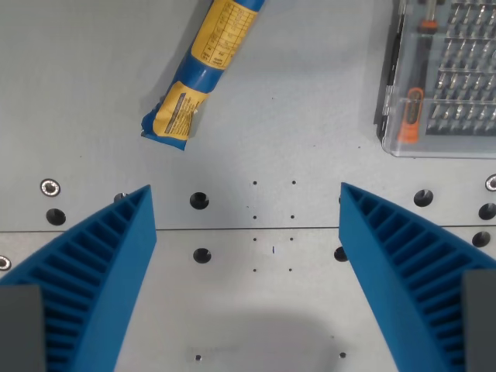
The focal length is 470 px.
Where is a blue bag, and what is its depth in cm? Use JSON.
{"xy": [203, 68], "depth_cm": 35.6}
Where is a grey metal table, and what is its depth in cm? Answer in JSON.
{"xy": [310, 116], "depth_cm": 41.1}
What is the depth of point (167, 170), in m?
0.43
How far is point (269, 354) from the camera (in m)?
0.53
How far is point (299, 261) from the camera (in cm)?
47.7
